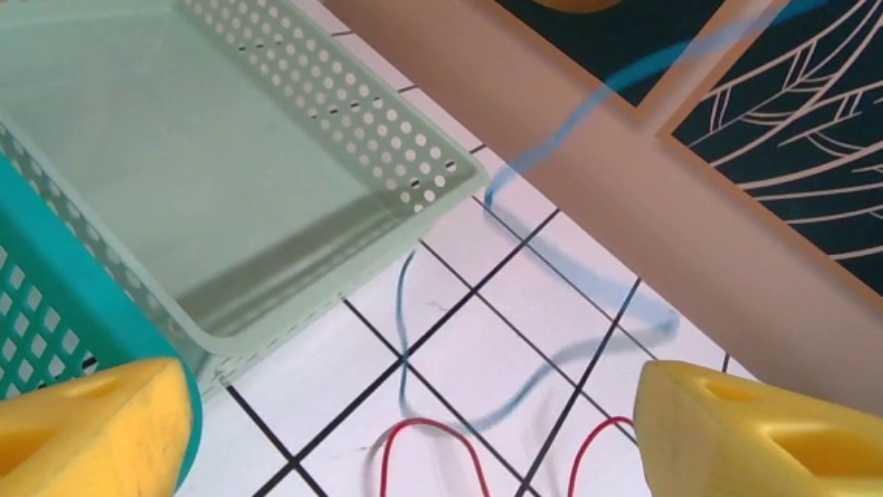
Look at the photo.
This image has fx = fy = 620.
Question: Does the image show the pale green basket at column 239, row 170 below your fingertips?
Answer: No.

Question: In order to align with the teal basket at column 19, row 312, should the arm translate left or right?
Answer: Looks like left.

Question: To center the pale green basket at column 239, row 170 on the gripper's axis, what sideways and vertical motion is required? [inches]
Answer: The gripper should go 4.7 inches left and 4.9 inches down.

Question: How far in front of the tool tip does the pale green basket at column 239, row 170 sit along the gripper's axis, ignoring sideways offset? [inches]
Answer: Looks like 12.6 inches.

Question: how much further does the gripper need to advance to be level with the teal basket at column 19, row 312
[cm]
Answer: Approximately 10.1 centimeters.

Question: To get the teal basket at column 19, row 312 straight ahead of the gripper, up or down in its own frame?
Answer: To aim directly at the teal basket at column 19, row 312, the end effector must shift, in its own frame, down.

